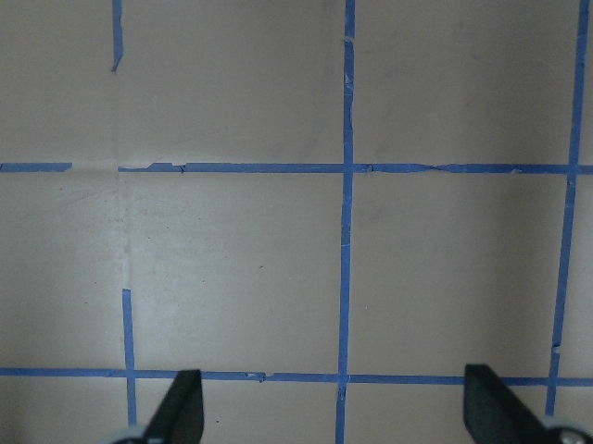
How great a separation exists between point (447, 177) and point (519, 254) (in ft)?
0.39

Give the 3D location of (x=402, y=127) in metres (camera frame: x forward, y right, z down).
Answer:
(0.454, 0.111, -0.102)

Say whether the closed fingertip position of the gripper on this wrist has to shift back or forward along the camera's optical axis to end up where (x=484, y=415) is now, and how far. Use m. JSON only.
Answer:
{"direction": "back", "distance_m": 0.031}

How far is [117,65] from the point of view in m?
0.45

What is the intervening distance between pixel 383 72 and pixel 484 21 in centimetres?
11.2

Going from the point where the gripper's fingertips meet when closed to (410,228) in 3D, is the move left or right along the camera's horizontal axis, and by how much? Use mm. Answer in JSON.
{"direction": "right", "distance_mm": 112}

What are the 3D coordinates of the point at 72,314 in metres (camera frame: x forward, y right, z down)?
(0.499, -0.262, 0.106)

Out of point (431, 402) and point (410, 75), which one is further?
point (431, 402)

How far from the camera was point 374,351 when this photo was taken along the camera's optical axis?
49.7cm

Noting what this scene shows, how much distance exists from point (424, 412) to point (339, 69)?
1.319 feet

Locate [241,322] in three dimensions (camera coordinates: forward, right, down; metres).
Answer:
(0.496, -0.065, 0.114)

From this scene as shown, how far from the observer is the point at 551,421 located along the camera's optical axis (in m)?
0.50

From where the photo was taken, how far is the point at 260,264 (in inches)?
19.05

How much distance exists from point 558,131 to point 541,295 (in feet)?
0.59

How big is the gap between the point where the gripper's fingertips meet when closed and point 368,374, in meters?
0.37

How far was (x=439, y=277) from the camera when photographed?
480 mm

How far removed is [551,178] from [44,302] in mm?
583

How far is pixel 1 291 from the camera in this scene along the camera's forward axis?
497mm

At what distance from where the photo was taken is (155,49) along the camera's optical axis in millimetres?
448

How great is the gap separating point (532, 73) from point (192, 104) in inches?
13.96

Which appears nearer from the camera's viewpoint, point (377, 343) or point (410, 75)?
point (410, 75)

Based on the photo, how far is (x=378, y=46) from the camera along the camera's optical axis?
1.446ft

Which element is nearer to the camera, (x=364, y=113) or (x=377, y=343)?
(x=364, y=113)

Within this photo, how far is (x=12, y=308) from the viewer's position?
50.0 cm

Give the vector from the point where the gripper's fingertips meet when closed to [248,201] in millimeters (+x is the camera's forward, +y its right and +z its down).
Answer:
(312, -66, -82)
